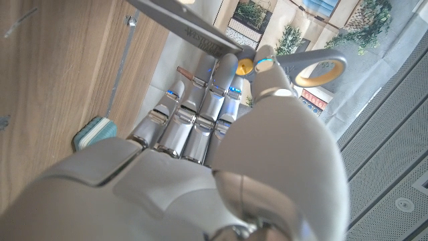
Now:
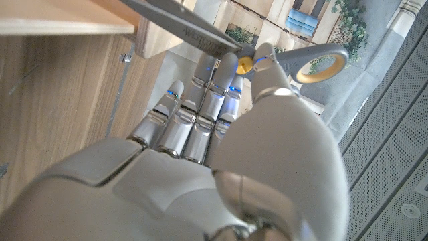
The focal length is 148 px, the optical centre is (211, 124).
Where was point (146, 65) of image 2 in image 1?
[152, 35]
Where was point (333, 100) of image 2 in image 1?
[343, 89]
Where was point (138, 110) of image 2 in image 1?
[141, 84]
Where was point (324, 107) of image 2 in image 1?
[332, 95]
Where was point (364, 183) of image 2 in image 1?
[362, 176]
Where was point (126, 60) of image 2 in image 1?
[131, 24]
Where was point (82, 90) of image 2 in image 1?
[84, 49]
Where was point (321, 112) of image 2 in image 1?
[329, 101]
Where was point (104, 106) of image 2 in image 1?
[107, 72]
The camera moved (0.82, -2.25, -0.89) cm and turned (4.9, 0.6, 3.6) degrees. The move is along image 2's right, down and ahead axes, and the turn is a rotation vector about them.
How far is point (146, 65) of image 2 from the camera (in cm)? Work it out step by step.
Same point in image 1: (152, 35)
Lens distortion: small, but non-square pixels can throw off triangulation
Depth ≈ 44.4 cm
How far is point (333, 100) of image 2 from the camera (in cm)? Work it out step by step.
Same point in image 1: (343, 89)
Lens distortion: small
Without the rotation = (343, 89) rotated by (-4.9, -0.6, -3.6) degrees = (336, 94)
Disparity in y = 94 - 100 = -6 px, too small to triangulate
Depth ≈ 65.0 cm
